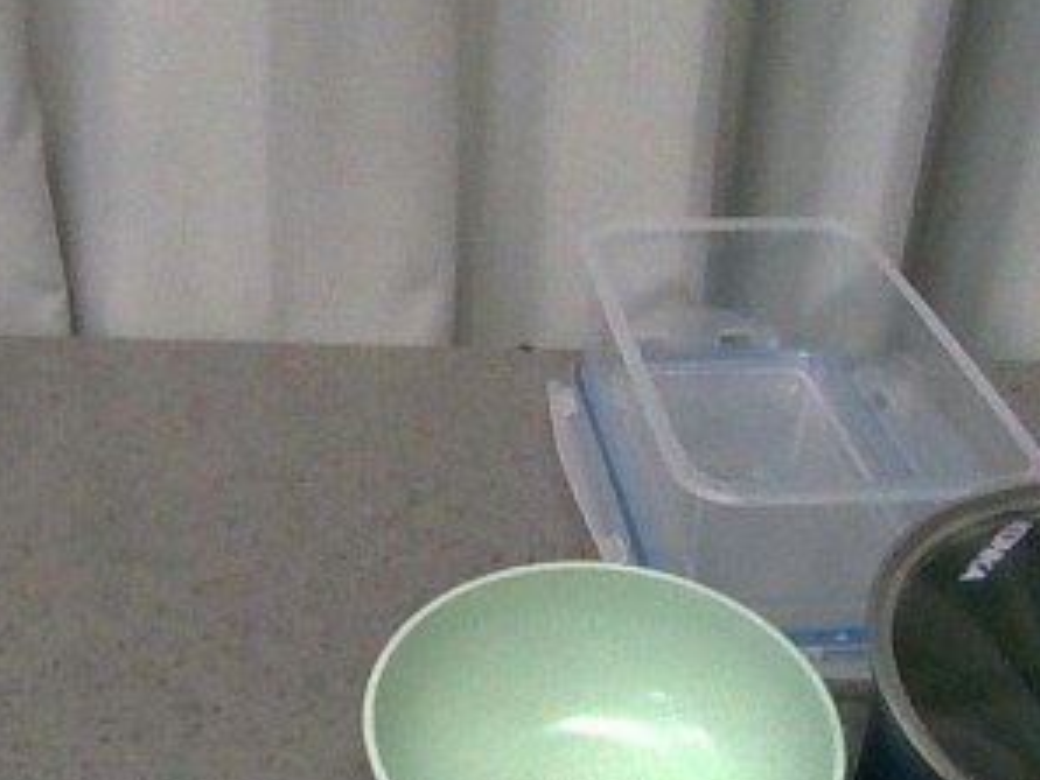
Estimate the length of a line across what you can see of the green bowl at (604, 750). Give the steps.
True span ≈ 12.8 cm
Edges: (372, 764), (845, 764)
Span in the image = 845 − 372 = 473 px
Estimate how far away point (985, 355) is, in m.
0.70
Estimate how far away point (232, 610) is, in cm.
52.1
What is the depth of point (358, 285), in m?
0.68
